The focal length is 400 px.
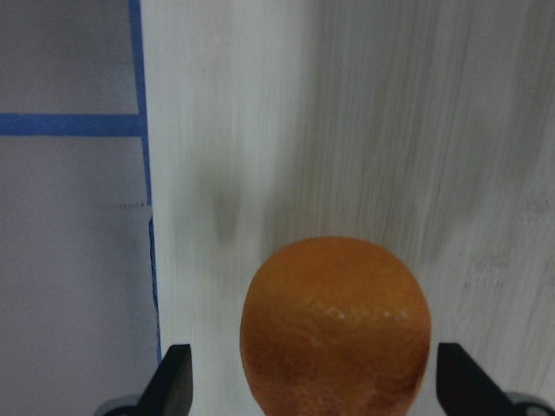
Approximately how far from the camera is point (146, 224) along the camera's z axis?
0.195m

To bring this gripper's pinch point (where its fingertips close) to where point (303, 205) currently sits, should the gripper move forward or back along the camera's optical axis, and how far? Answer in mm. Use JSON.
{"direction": "forward", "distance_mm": 20}

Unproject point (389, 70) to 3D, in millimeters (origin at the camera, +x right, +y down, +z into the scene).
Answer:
(44, -56, 162)

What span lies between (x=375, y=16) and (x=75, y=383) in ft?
0.791

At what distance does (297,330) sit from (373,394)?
0.102 ft

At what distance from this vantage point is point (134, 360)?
0.222 m

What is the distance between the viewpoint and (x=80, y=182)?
7.35 inches

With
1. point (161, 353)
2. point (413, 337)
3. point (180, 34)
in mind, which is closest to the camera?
point (413, 337)

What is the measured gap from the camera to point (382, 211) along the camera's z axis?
0.181 meters

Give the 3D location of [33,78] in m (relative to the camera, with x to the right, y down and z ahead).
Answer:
(-0.105, -0.056, 0.171)

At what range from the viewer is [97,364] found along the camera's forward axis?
222mm

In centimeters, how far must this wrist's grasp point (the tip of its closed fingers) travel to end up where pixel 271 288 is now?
3.9

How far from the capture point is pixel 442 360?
0.460 ft

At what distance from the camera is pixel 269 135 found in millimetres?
170

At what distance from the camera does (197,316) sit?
7.82 inches

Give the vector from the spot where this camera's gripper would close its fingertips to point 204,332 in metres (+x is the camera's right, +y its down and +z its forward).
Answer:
(-0.050, 0.004, 0.041)

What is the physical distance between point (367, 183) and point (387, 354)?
0.252ft

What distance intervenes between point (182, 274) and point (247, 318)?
0.060 metres

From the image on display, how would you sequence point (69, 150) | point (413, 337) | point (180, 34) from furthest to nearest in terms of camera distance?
1. point (69, 150)
2. point (180, 34)
3. point (413, 337)

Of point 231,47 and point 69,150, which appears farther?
point 69,150

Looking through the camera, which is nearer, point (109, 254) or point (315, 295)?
point (315, 295)

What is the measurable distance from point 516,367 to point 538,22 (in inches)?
6.71

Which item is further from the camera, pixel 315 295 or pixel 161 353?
pixel 161 353

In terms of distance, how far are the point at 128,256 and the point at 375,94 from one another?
0.139 meters

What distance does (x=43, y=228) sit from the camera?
0.194 meters

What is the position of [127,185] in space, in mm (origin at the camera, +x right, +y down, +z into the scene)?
(-71, -11, 188)

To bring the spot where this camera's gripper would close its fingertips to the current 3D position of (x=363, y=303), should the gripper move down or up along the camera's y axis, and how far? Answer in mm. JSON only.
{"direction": "up", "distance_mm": 27}
